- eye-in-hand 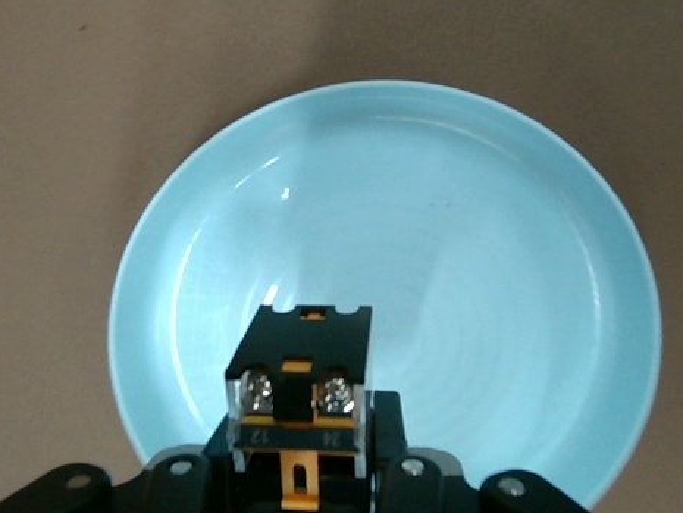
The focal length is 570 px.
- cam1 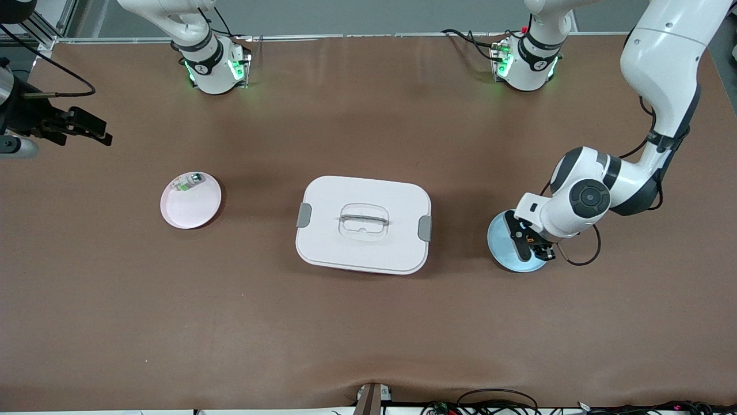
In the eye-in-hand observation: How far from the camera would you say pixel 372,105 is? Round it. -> 18 cm
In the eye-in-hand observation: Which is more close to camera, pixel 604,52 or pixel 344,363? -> pixel 344,363
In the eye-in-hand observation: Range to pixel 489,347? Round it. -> 21 cm
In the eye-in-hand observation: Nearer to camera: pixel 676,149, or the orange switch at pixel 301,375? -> the orange switch at pixel 301,375
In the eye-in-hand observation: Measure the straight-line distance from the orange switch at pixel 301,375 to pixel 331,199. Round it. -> 9 cm
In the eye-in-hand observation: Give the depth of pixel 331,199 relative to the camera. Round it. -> 19 cm
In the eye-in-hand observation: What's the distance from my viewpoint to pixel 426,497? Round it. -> 11 cm
